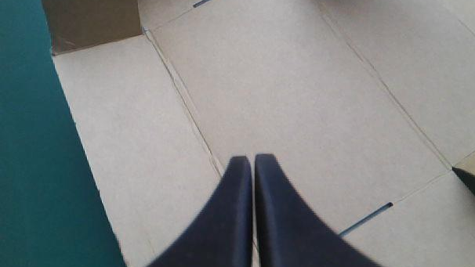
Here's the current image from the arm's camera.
> what sideways move puts the gripper in line with the board at pixel column 298, row 70 (centimeters)?
5.5 centimetres right.
> How far does the arm still need to advance before the fingertips are even with the board at pixel column 298, row 70 (centimeters)?
28.8 centimetres.
